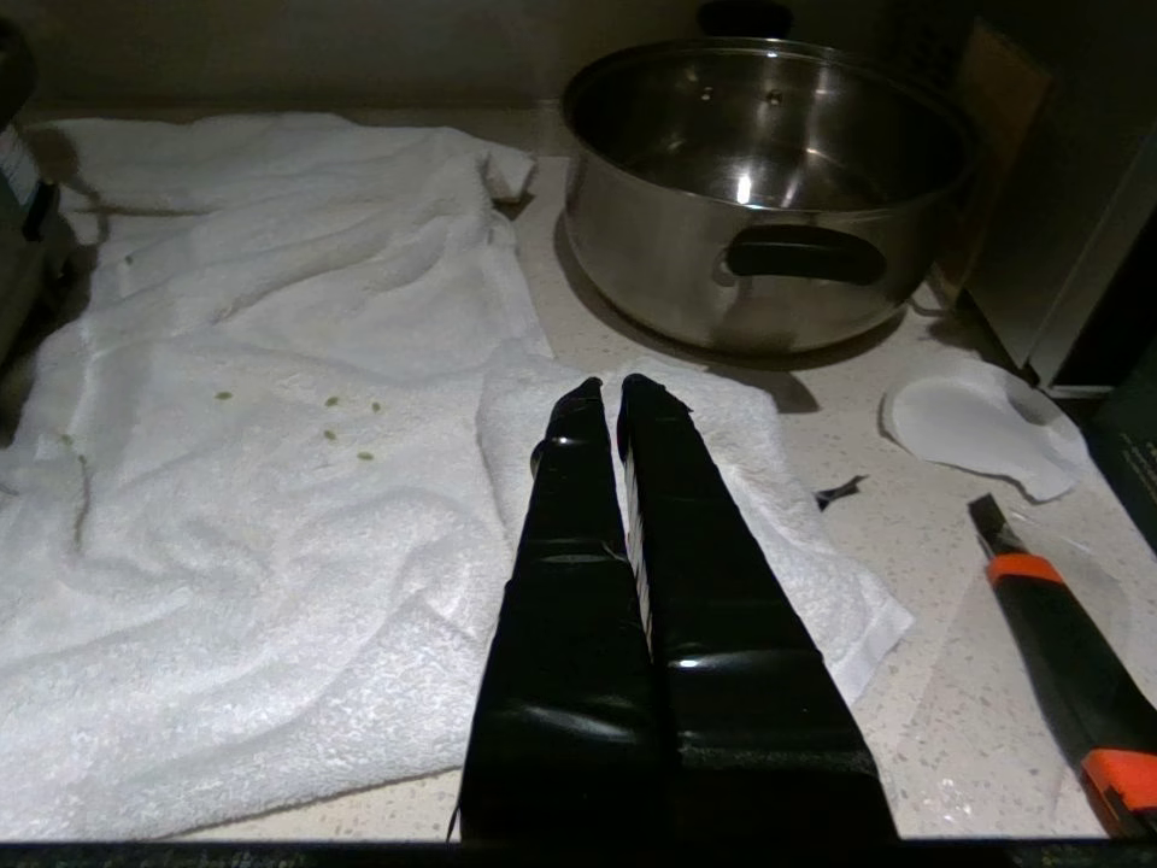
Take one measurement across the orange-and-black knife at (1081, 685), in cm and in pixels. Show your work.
Physical span ≈ 3.7 cm
Endpoints: (1044, 711), (1120, 660)
Span in pixels = √((1120 - 1044)² + (711 - 660)²) = 92 px
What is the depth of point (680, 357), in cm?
47.7
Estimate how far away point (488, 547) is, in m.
0.36
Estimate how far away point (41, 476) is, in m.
0.38
